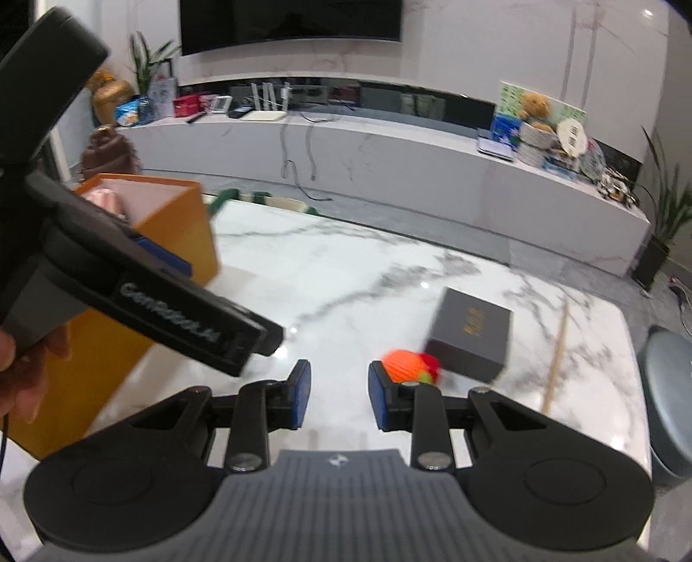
Which one is more in the foreground, the thin wooden stick at pixel 555,359 or the orange crochet ball at pixel 402,362?
the orange crochet ball
how far away is the orange crochet ball at pixel 402,362 from the dark grey box at pixel 471,333
7.6 cm
How far from the camera would you say the point at 521,356 is?
28.9 cm
Compute the norm of the vector from the orange storage box at pixel 189,225 to the thin wooden stick at pixel 555,359.
40.1 cm
Tell me if the point at 523,313 is nearer to the camera than 20 cm.
no
What distance is there between the point at 521,356 and the point at 425,95?
134.3 cm
Can you tell me whether the point at 395,108 or the orange storage box at pixel 189,225 is closer to the camera?
the orange storage box at pixel 189,225
